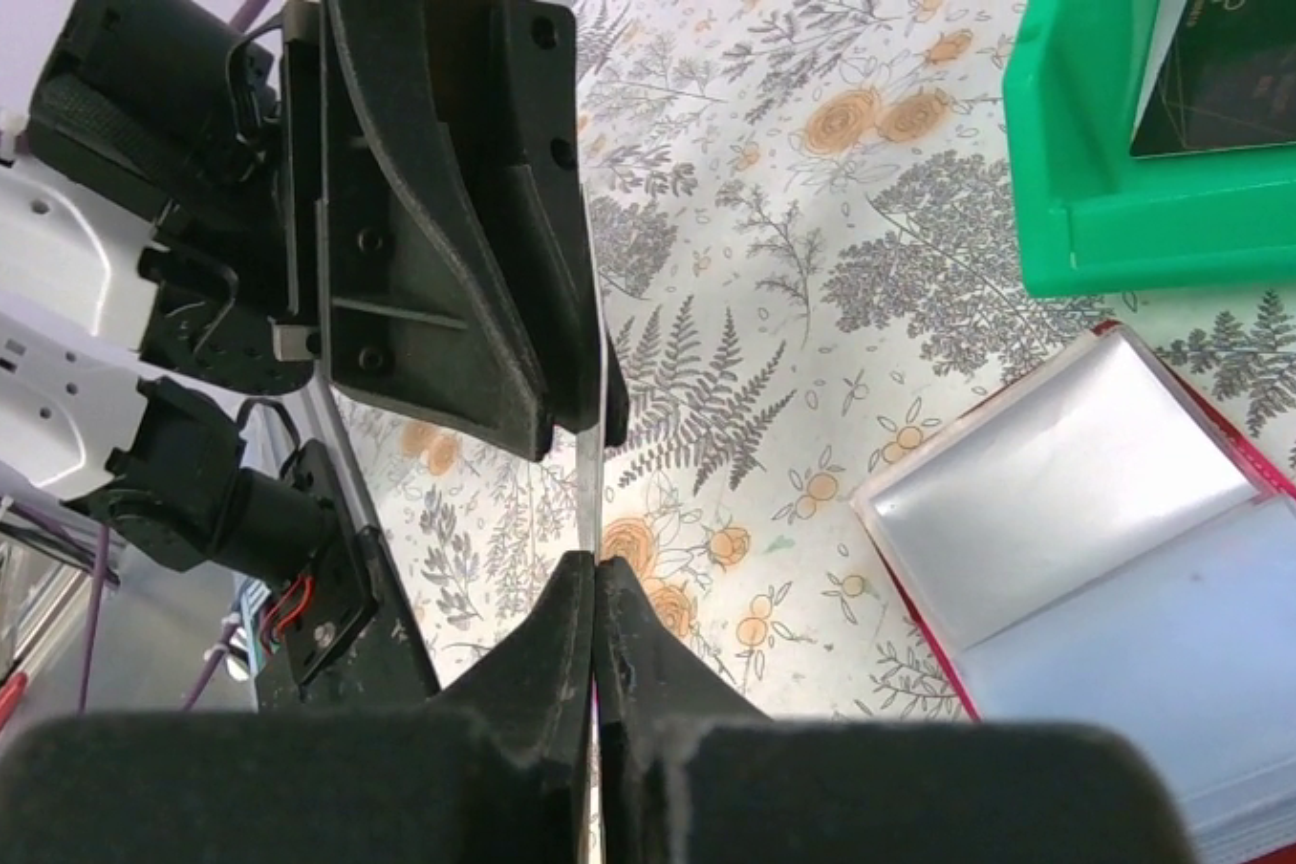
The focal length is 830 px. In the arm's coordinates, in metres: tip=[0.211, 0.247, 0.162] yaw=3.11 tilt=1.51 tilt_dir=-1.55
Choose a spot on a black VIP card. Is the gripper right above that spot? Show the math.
Black VIP card: at (1260, 58)
Where the gripper would land: (934, 759)
Error right in the picture ≈ 0.161 m
Error up in the picture ≈ 0.194 m
Picture right, in the arm's axes = (cos(yaw), sin(yaw)) = (cos(3.11), sin(3.11)) = (-1.000, 0.032)
Picture up, in the arm's axes = (-sin(yaw), cos(yaw)) = (-0.032, -1.000)
Move = error right * picture right + error up * picture up = 0.161 * (-1.000, 0.032) + 0.194 * (-0.032, -1.000) = (-0.167, -0.189) m
Target = tip + move = (0.211, 0.247) + (-0.167, -0.189) = (0.044, 0.058) m
Distance to move = sqrt((-0.167)^2 + (-0.189)^2) = 0.252 m
Lined up (within 0.02 m)? 0.252 >= 0.02, so no
